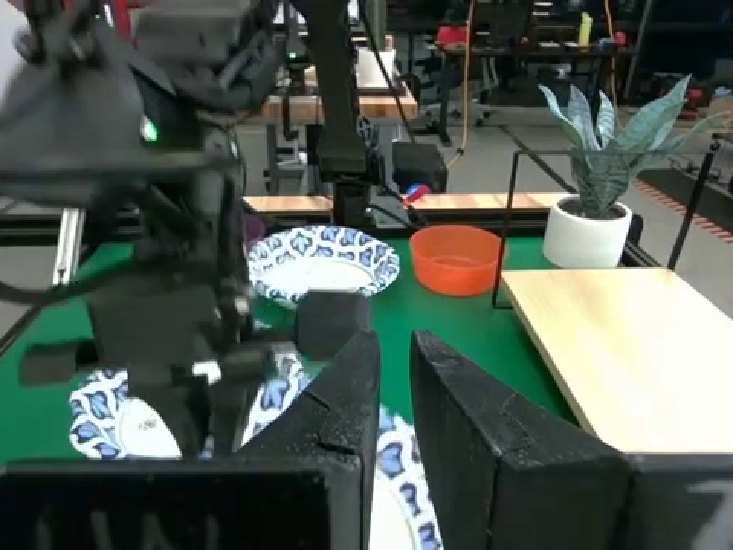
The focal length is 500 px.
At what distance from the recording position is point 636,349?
1.516 feet

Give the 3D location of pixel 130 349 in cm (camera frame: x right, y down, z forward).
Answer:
(-11.5, 3.6, 23.8)

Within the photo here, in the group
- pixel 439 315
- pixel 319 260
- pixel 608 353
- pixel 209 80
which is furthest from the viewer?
pixel 319 260

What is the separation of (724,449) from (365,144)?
18.84 inches

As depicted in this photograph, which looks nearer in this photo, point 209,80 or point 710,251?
point 209,80

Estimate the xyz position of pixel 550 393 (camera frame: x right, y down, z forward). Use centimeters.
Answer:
(16.7, 10.8, 45.4)

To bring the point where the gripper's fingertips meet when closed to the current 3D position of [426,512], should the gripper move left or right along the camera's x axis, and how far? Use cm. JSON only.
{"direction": "right", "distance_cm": 3.4}

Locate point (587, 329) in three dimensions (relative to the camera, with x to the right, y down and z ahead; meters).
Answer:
(0.216, 0.053, 0.490)

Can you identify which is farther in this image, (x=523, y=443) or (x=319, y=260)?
(x=319, y=260)

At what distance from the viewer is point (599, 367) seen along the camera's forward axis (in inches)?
16.55

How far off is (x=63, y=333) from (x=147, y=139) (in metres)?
0.409

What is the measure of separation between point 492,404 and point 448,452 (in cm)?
1.3

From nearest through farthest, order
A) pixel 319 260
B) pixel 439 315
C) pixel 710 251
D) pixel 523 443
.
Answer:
pixel 523 443, pixel 439 315, pixel 319 260, pixel 710 251

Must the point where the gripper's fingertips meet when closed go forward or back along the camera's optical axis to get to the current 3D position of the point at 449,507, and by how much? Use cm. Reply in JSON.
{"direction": "back", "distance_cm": 2.9}

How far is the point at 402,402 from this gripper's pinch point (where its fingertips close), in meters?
0.345

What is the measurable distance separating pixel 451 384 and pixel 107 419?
407 millimetres

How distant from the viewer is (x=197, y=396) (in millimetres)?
261

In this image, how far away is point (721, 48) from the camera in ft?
12.677

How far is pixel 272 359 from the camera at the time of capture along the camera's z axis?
0.880 ft

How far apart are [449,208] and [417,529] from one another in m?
0.566

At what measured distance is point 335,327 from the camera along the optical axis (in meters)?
0.253

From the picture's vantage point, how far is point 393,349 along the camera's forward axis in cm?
50.9

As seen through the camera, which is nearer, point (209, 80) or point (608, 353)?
point (209, 80)

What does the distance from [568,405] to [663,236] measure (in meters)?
2.633

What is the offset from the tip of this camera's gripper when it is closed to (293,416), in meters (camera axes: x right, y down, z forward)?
(-0.018, 0.001, -0.041)

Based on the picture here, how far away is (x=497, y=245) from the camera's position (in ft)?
2.218

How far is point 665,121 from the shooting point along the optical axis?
2.004 ft
